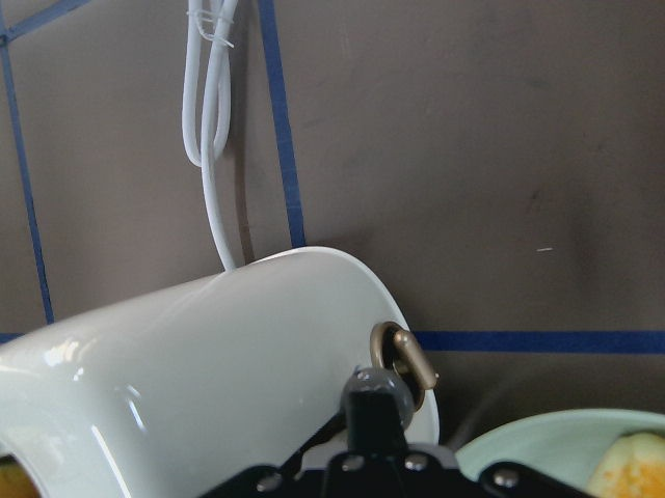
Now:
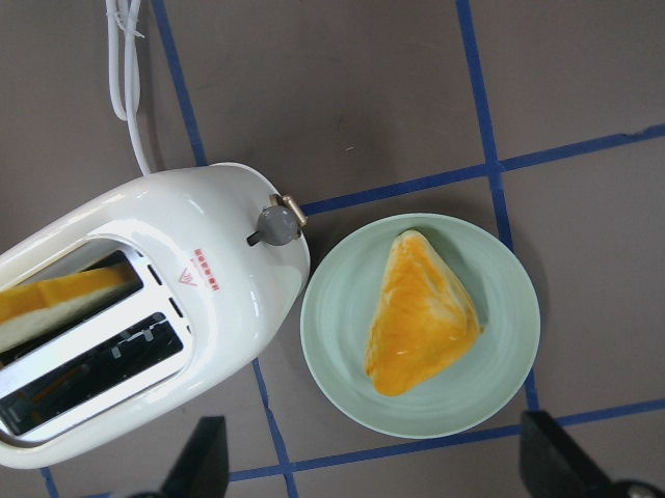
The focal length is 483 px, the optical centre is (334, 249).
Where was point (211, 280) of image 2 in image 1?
out of view
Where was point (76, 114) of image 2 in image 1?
[157, 150]
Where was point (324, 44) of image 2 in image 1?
[522, 54]
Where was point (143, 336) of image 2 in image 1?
out of view
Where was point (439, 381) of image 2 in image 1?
out of view
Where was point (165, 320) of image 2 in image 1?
out of view
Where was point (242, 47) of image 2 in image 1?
[377, 61]
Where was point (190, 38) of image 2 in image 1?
[302, 48]
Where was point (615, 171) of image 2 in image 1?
out of view
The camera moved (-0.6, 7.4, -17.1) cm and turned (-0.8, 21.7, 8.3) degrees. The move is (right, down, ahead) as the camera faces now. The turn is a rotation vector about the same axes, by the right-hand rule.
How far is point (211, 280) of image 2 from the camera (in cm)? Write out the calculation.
Match in image 1: out of view, so can't triangulate
Depth ≈ 26.4 cm
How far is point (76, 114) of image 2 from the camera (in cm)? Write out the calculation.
Match in image 1: (157, 150)
Lens distortion: small
Corrected for the turn = (157, 150) rotated by (0.8, -21.7, -8.3) degrees = (-117, 165)
Disparity in x = -117 − 76 = -193 px
Pixels from centre = -117 − 334 = -451 px
Depth = (focal length × move right − pixels from centre × move ahead) / disparity = (483 × (-0.6) − (-451) × (-17.1)) / (-193) = (-289.8 − 7712.1) / (-193) = -8001.9 / (-193) = 41.5 cm
